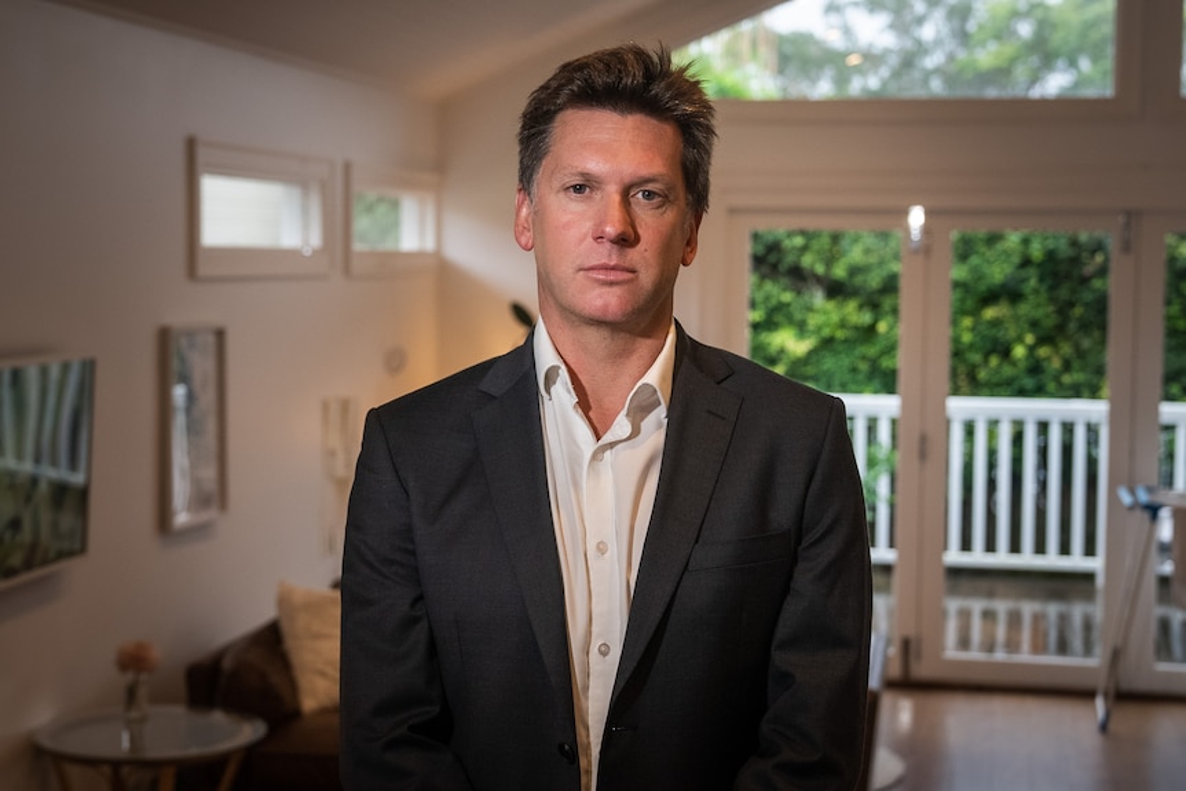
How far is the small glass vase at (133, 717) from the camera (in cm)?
425.0
